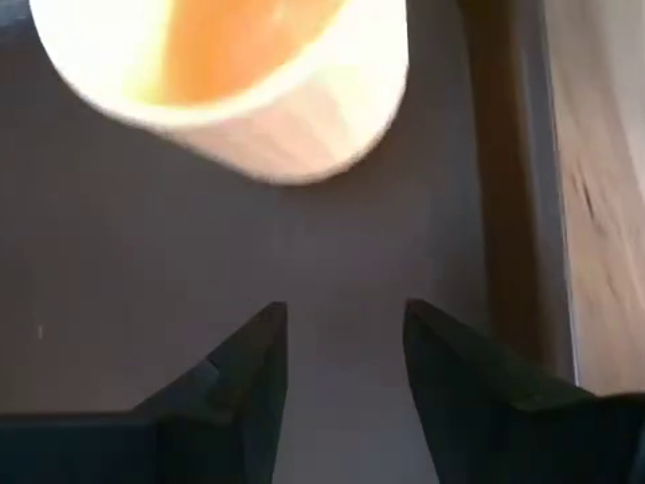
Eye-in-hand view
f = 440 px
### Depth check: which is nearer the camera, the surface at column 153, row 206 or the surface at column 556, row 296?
surface at column 556, row 296

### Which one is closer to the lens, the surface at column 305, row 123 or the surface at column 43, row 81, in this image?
surface at column 305, row 123

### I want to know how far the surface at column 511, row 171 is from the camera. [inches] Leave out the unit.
6.0

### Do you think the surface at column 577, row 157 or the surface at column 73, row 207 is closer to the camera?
surface at column 577, row 157

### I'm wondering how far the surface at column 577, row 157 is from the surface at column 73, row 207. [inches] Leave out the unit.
8.5

